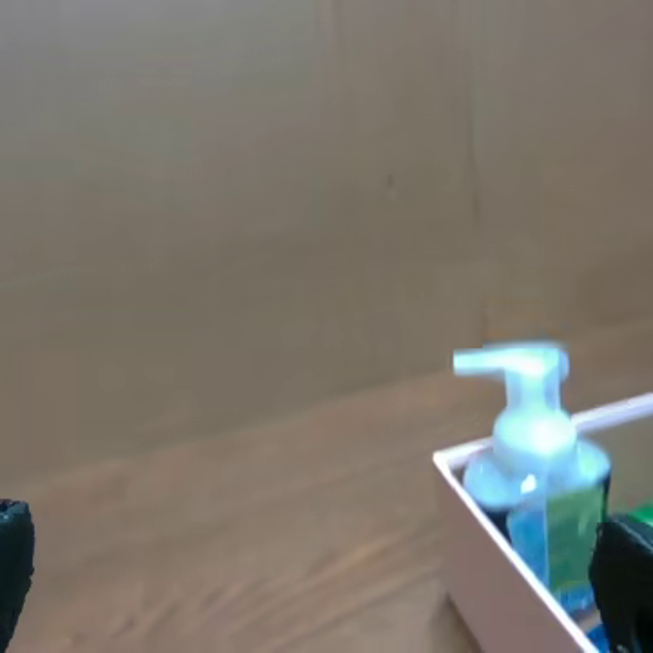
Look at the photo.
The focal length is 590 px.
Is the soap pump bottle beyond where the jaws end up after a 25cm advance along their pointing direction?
Nope

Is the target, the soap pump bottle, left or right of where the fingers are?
Right

